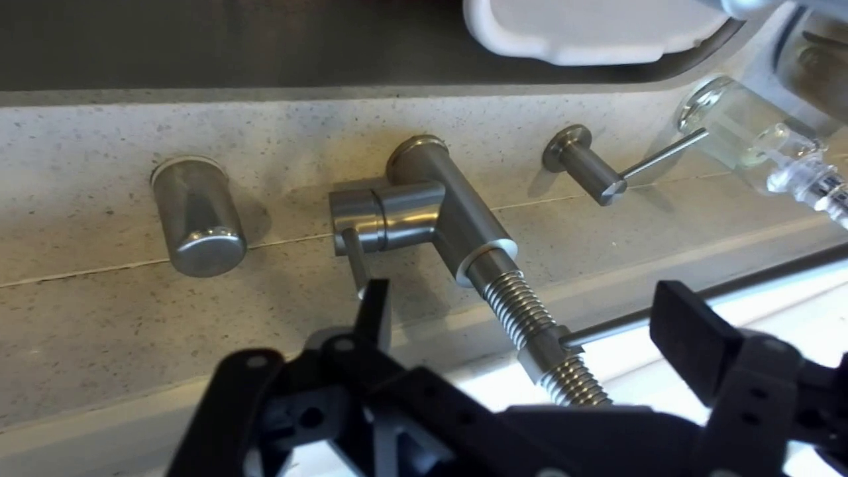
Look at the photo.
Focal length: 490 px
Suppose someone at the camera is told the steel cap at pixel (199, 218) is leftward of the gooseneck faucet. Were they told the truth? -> yes
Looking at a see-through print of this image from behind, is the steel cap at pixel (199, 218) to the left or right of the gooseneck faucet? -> right
